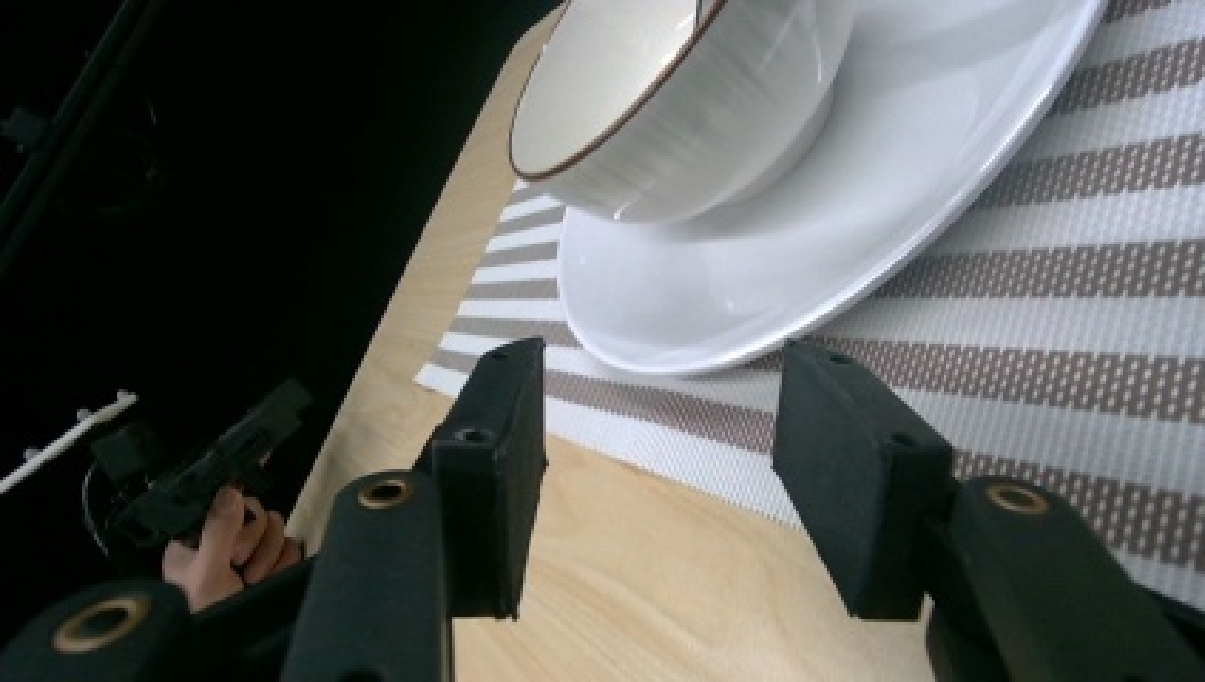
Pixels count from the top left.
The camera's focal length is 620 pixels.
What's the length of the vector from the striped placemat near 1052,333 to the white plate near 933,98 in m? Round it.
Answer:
0.07 metres
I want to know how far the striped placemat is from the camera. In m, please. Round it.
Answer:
0.12 metres
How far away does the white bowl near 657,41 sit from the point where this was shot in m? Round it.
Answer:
0.22 metres
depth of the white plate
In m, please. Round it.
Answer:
0.16 metres
